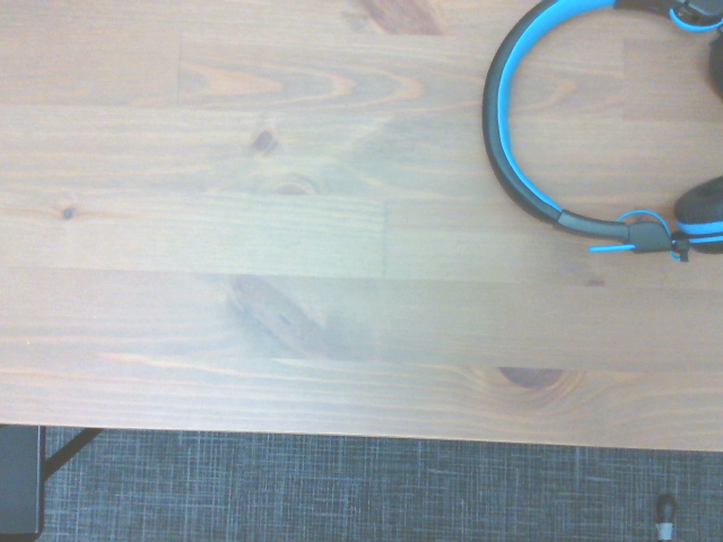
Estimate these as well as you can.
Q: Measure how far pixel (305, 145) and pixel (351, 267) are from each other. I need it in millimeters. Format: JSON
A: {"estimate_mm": 73}
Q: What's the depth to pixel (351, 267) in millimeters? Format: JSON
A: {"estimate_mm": 377}
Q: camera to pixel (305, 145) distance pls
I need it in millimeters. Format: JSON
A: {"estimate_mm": 383}
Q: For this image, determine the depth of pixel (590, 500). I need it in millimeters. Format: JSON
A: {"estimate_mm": 1094}
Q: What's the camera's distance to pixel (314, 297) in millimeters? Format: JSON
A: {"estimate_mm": 377}
